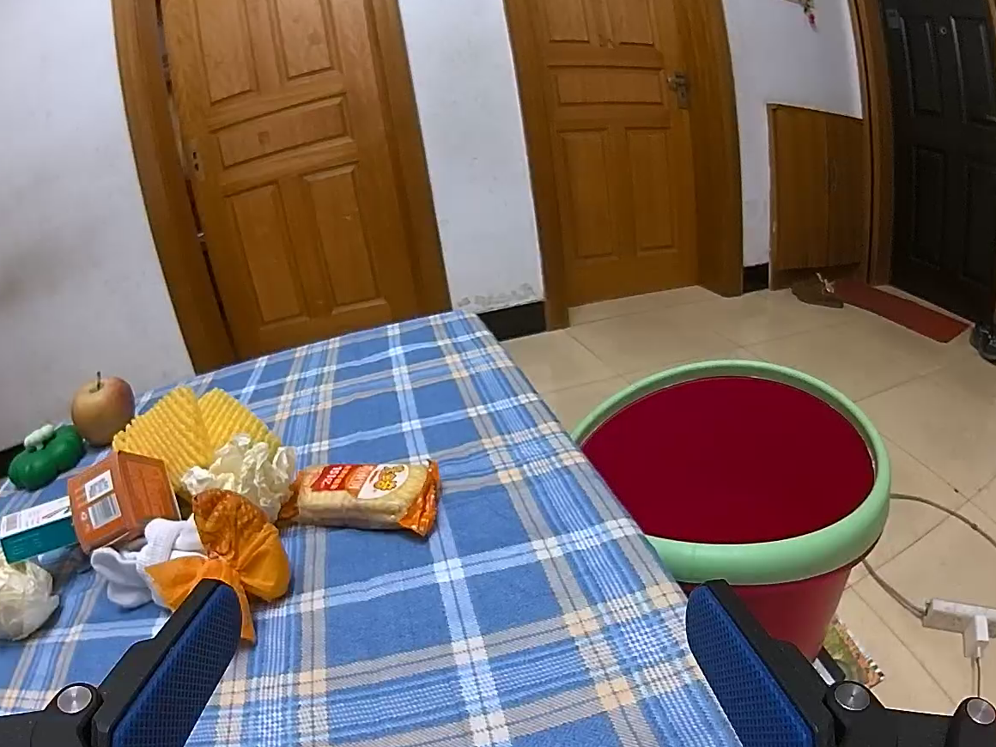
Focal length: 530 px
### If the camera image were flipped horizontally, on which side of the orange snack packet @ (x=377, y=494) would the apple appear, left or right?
right

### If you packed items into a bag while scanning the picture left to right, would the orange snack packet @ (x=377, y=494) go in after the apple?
yes

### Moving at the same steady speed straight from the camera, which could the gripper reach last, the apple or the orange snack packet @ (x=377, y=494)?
the apple

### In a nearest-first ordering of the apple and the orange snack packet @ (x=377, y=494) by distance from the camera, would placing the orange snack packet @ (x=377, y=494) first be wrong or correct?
correct

